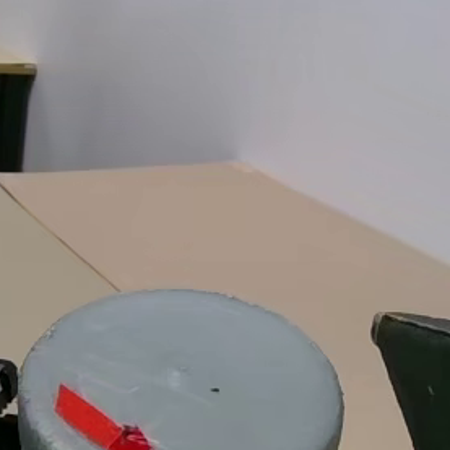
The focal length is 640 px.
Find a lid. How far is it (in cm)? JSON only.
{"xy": [181, 418], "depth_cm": 7.8}
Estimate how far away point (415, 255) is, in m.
0.709
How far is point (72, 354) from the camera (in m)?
0.088
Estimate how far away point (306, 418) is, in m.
0.086
